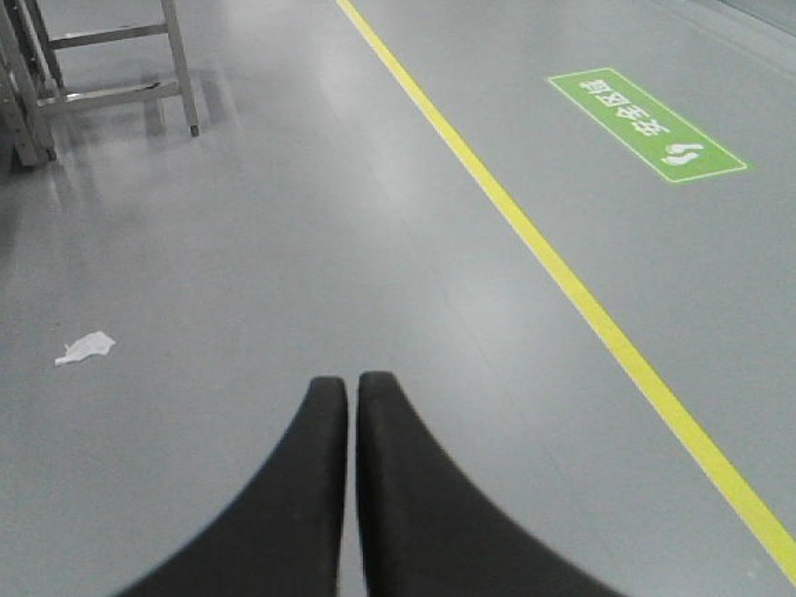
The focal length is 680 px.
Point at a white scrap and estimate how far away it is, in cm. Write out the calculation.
Pixel: (86, 349)
Endpoints: (64, 352), (113, 340)
Span in pixels = sqrt((113 - 64)**2 + (352 - 340)**2) = 50 px
Physical span ~ 10.8 cm
Distance from the camera = focal length * physical span / span in pixels = 680 * 10.8 / 50 = 146.9 cm
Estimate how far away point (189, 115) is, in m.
2.267
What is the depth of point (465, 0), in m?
3.226
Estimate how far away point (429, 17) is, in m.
3.078
